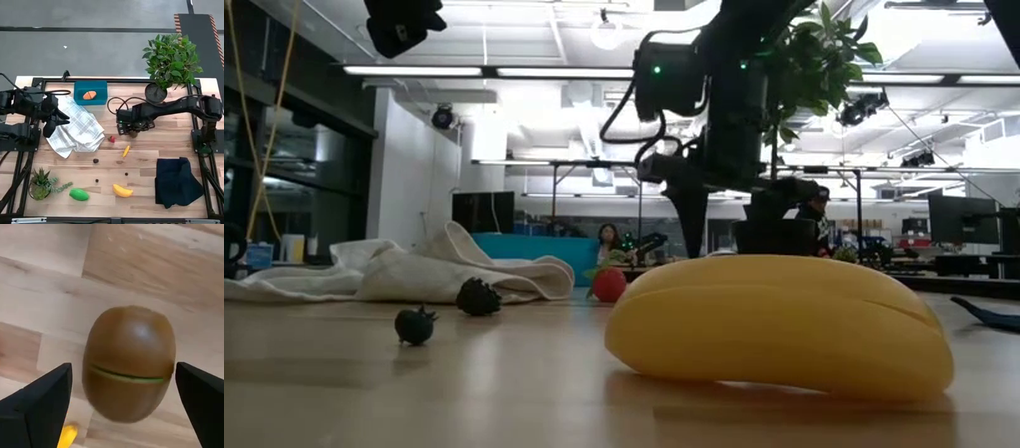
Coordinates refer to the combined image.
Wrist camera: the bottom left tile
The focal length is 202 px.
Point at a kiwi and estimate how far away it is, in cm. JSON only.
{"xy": [129, 362], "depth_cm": 9.7}
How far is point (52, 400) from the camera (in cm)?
7.7
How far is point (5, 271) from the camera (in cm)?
13.3
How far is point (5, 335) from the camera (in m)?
0.146
